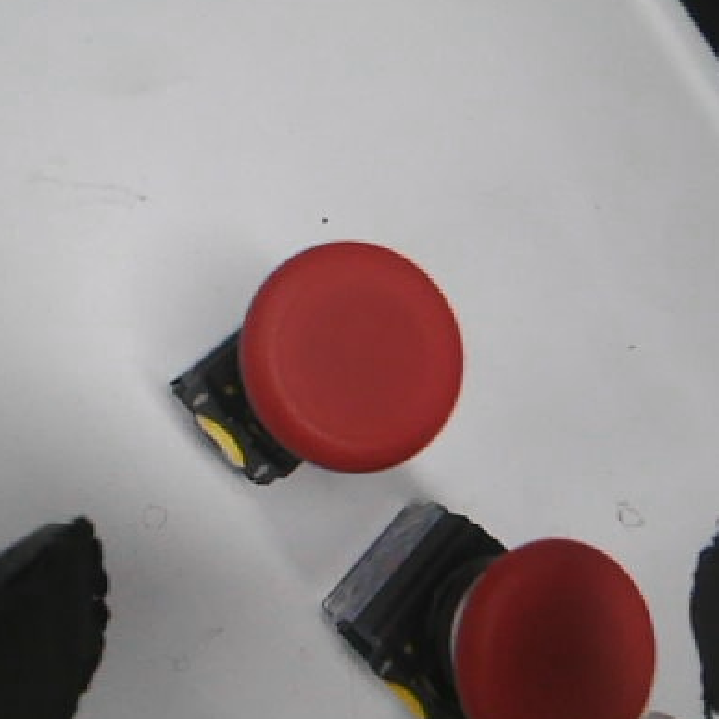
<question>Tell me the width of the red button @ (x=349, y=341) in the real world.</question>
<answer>3.8 cm</answer>
